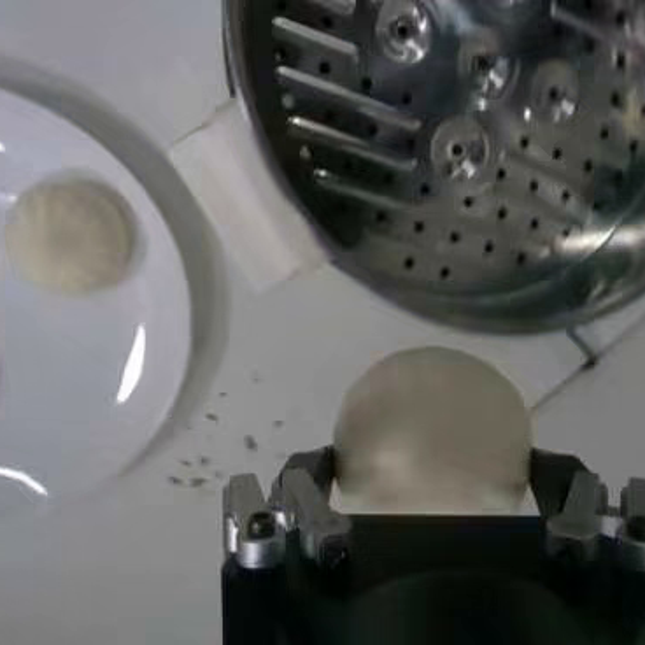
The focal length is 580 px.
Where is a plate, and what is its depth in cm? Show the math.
Location: (85, 356)
Edge pixels: (14, 95), (14, 512)
Size in pixels = 512 - 95 = 417 px
Physical size ≈ 30.9 cm
Distance = focal length × physical size / size in pixels = 580 × 30.9 / 417 = 43.0 cm
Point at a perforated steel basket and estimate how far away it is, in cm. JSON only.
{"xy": [509, 142], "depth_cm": 35.9}
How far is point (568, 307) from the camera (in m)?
0.329
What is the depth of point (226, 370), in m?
0.492
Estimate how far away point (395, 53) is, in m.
0.329
